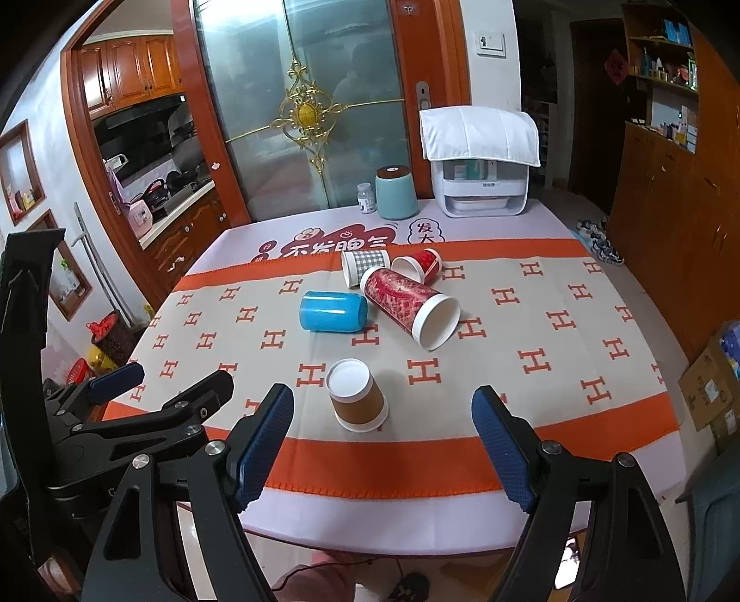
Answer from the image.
Estimate the distance from the camera to the brown paper cup at 360,406.
a) 0.187 metres
b) 0.102 metres
c) 0.628 metres
d) 0.342 metres
Answer: d) 0.342 metres
Estimate the distance from the camera to the small red cup at 420,266.
a) 0.874 metres
b) 0.528 metres
c) 1.448 metres
d) 2.400 metres
Answer: b) 0.528 metres
Estimate the distance from the camera to the blue cup at 324,310.
a) 0.679 metres
b) 0.483 metres
c) 0.344 metres
Answer: b) 0.483 metres
Estimate the distance from the camera to the teal container at 397,201.
a) 2.642 metres
b) 0.762 metres
c) 1.419 metres
d) 4.920 metres
Answer: b) 0.762 metres
From the blue cup at 324,310, how far is the brown paper cup at 360,406?
a) 0.134 metres
b) 0.090 metres
c) 0.061 metres
d) 0.200 metres
Answer: d) 0.200 metres
From the image, estimate how long the blue cup at 324,310 really is.
a) 0.050 metres
b) 0.119 metres
c) 0.077 metres
Answer: b) 0.119 metres
